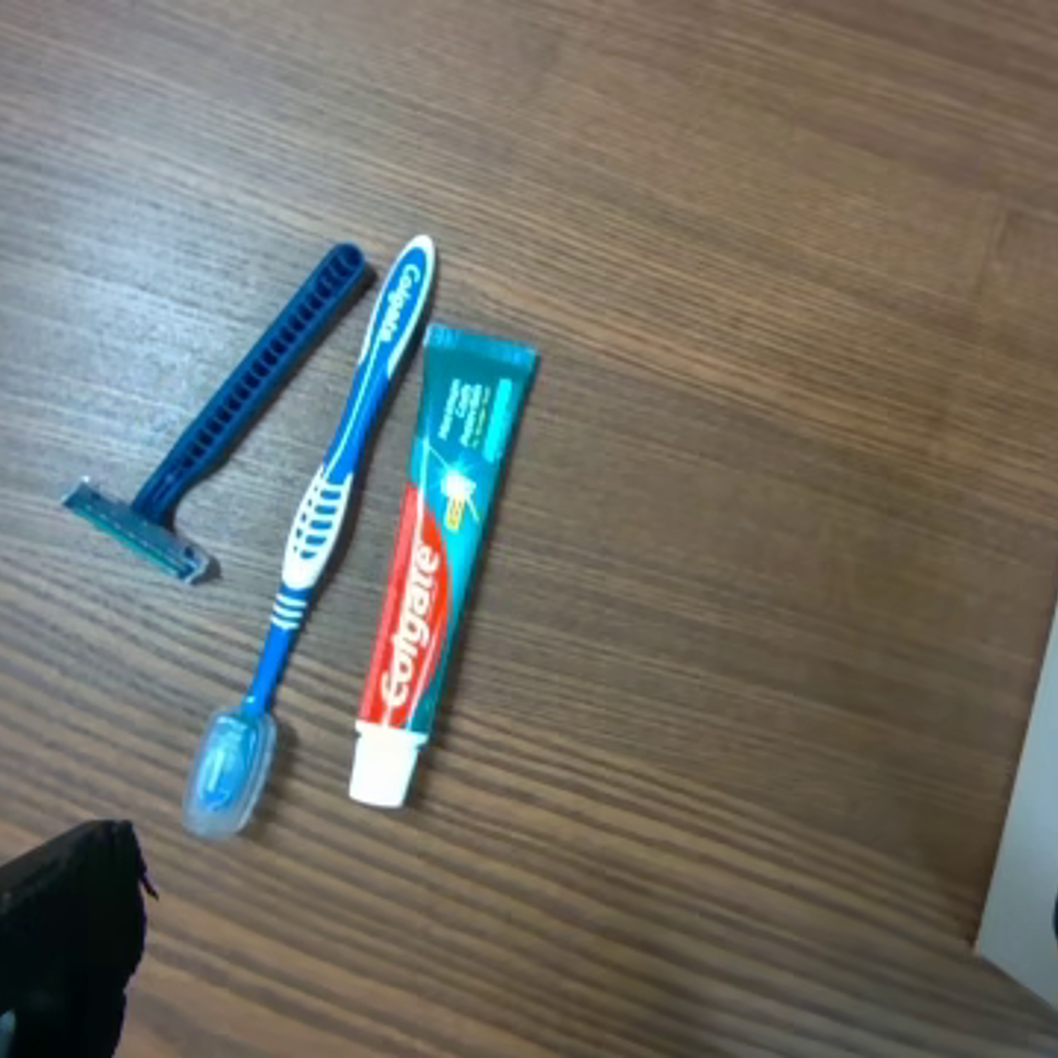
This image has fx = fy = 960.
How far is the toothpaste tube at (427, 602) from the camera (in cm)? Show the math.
Real size ≈ 14.3 cm
Opposite edges: (385, 805), (484, 336)
Size in the image = √((484 - 385)² + (805 - 336)²) = 479 px
Distance = focal length × real size / size in the image = 960 × 14.3 / 479 = 28.7 cm
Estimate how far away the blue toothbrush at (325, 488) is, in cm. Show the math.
Real size ≈ 18.5 cm
Opposite edges: (208, 835), (409, 242)
Size in the image = √((409 - 208)² + (835 - 242)²) = 626 px
Distance = focal length × real size / size in the image = 960 × 18.5 / 626 = 28.4 cm
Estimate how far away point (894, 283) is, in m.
0.32
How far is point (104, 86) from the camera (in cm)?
29.8
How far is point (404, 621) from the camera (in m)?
0.28
